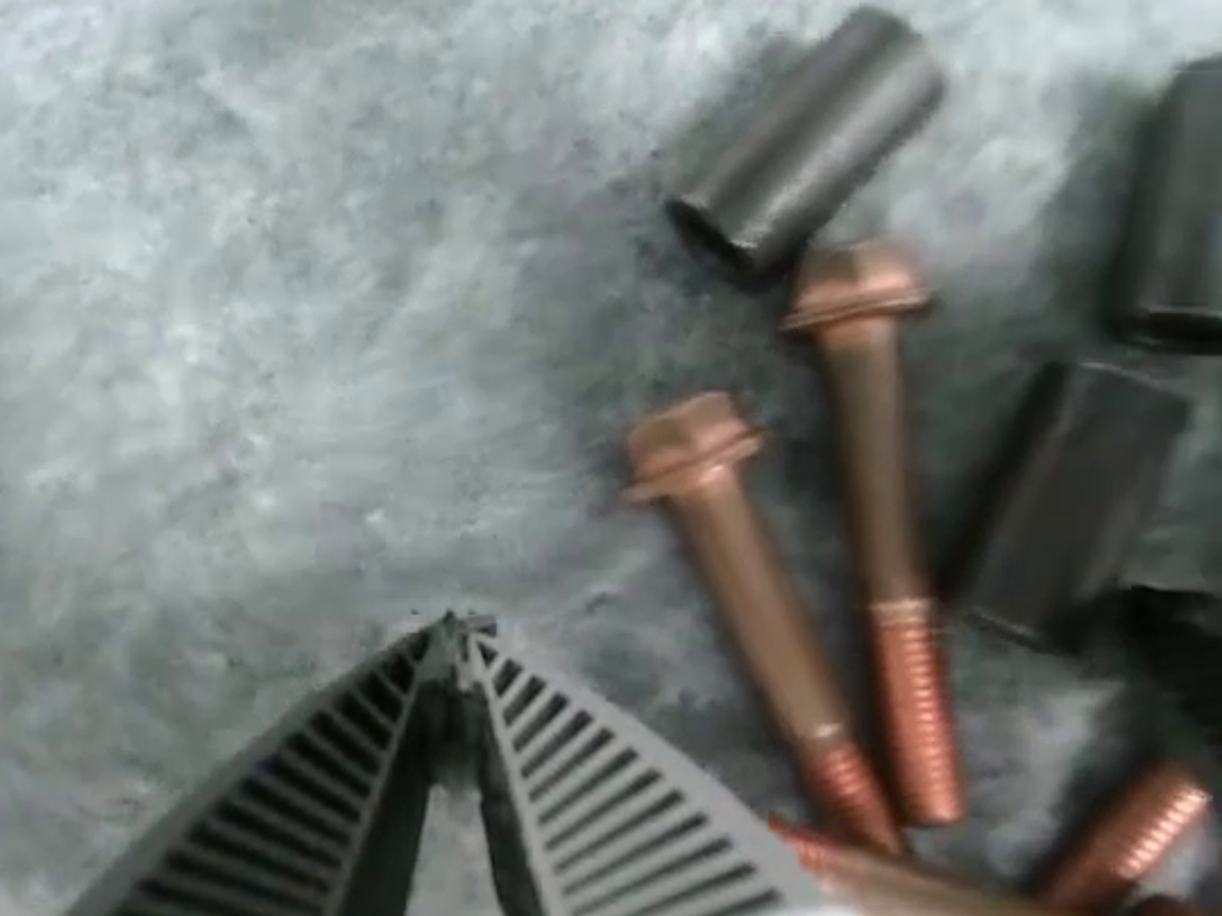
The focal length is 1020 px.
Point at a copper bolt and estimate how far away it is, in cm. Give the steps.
Location: (855, 291)
Edges: (852, 247), (887, 733)
Size in pixels = sqrt((887 - 852)**2 + (733 - 247)**2) = 487 px
Actual size ~ 6.0 cm
Distance = focal length * actual size / size in pixels = 1020 * 6.0 / 487 = 12.6 cm
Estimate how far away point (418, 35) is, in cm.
14.5
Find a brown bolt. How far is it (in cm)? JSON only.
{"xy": [685, 450], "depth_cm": 12.4}
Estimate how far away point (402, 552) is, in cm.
14.0
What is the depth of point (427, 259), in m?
0.142
